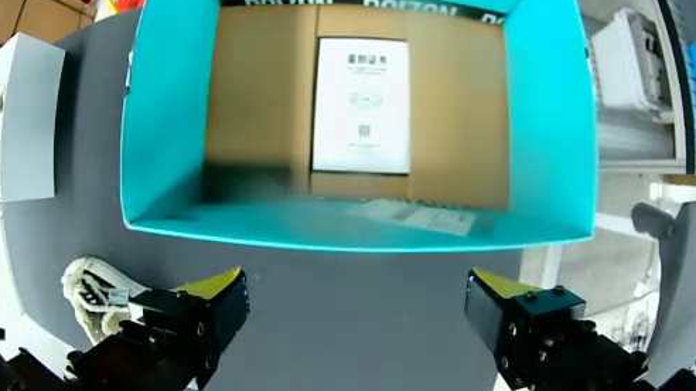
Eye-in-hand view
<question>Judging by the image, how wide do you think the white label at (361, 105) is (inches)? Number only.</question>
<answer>4.4</answer>
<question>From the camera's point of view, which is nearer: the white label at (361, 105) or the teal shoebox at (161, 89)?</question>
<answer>teal shoebox</answer>
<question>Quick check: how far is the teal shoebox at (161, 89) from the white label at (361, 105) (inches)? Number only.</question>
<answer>8.8</answer>
